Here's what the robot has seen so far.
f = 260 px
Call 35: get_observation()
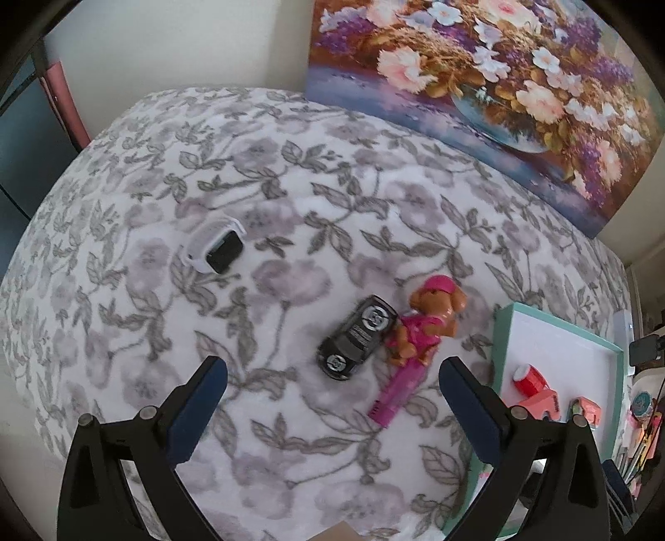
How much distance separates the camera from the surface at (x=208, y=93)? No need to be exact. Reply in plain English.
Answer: The range from the camera to the surface at (x=208, y=93) is 37 centimeters.
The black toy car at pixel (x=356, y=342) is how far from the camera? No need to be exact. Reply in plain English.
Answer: The depth at the black toy car at pixel (x=356, y=342) is 18 centimeters.
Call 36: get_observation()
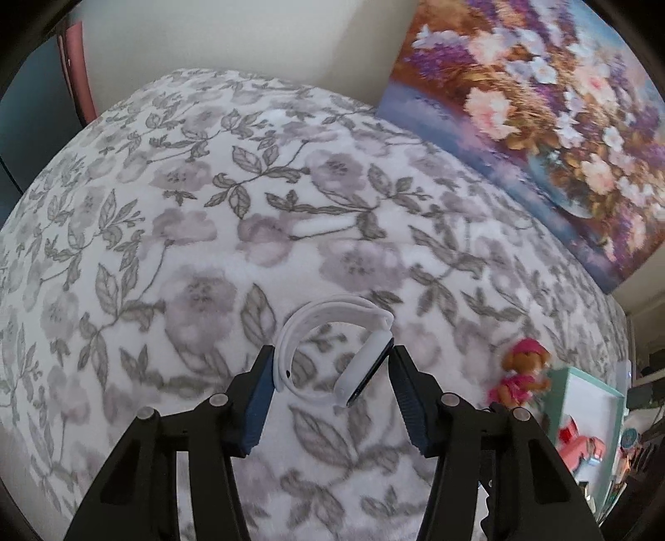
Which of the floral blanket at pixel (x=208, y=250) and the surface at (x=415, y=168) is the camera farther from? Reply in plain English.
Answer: Of the floral blanket at pixel (x=208, y=250) and the surface at (x=415, y=168), the more remote from the camera is the surface at (x=415, y=168).
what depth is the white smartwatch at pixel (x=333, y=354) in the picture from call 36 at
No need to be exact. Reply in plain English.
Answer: From the lens, the white smartwatch at pixel (x=333, y=354) in the picture from call 36 is about 18 centimeters away.
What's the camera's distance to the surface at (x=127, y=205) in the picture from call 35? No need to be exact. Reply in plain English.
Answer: The distance from the camera to the surface at (x=127, y=205) in the picture from call 35 is 25 centimeters.
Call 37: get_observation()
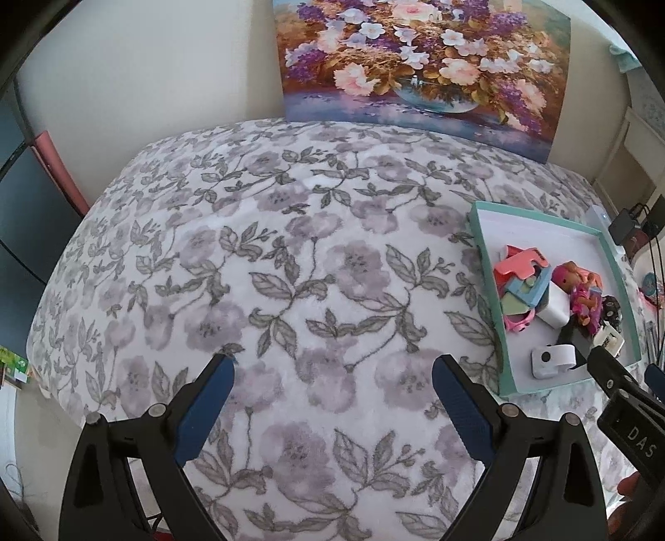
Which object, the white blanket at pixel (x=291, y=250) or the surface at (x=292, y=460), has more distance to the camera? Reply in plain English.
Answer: For the white blanket at pixel (x=291, y=250) versus the surface at (x=292, y=460), the deeper object is the white blanket at pixel (x=291, y=250).
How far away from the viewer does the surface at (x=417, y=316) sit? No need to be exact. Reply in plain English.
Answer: Along the camera's viewing axis, the surface at (x=417, y=316) is 24 centimeters out.
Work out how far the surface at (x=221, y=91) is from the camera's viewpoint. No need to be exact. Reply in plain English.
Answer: The estimated depth of the surface at (x=221, y=91) from the camera is 46 centimeters.
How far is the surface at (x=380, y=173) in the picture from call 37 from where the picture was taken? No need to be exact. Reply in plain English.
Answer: The depth of the surface at (x=380, y=173) in the picture from call 37 is 34 centimeters.
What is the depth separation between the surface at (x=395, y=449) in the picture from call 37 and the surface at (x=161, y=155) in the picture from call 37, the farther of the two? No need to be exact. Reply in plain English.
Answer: Relative to the surface at (x=395, y=449) in the picture from call 37, the surface at (x=161, y=155) in the picture from call 37 is further back by 30 centimeters.
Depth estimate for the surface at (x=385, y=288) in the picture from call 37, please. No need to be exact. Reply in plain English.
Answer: The distance between the lens and the surface at (x=385, y=288) in the picture from call 37 is 26 centimeters.
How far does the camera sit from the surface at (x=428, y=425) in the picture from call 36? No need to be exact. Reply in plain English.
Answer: The camera sees the surface at (x=428, y=425) in the picture from call 36 at a depth of 6 centimeters.
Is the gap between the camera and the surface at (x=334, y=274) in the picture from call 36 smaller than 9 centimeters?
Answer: no
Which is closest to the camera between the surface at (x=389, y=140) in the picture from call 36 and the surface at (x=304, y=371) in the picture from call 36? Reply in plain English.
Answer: Of the two, the surface at (x=389, y=140) in the picture from call 36 and the surface at (x=304, y=371) in the picture from call 36, the one nearest the camera is the surface at (x=304, y=371) in the picture from call 36.
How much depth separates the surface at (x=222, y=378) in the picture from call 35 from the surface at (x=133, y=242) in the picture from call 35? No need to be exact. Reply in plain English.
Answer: Behind the surface at (x=222, y=378) in the picture from call 35, at a greater camera distance, sits the surface at (x=133, y=242) in the picture from call 35, by 12 centimeters.
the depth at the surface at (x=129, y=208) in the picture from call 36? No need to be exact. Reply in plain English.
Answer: The depth at the surface at (x=129, y=208) in the picture from call 36 is 19 centimeters.
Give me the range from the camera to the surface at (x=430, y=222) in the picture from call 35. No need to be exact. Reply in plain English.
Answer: Measured from the camera, the surface at (x=430, y=222) in the picture from call 35 is 26 centimeters away.
